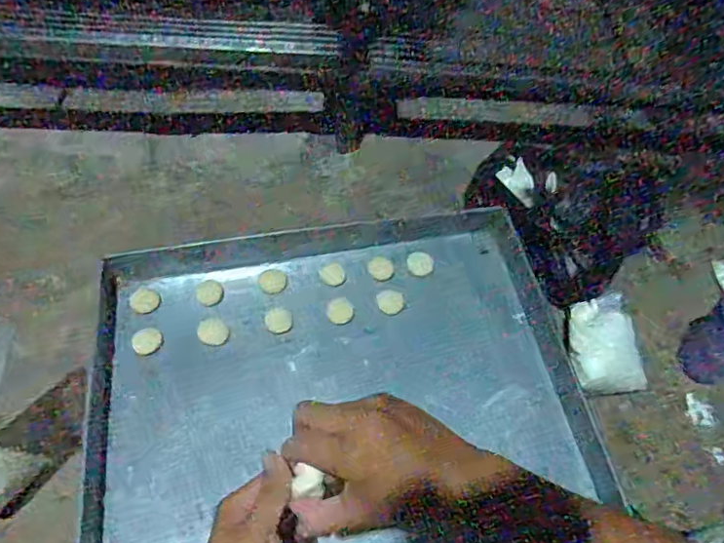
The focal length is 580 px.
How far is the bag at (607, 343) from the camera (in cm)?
67.0
